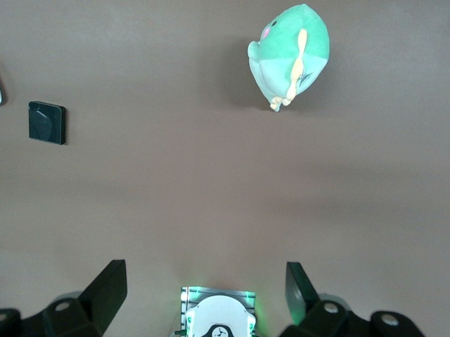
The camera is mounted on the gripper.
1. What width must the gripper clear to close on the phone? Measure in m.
0.080 meters
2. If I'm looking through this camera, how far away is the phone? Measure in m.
0.587 meters
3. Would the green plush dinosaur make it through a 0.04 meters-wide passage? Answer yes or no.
no
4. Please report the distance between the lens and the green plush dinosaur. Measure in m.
0.374 meters
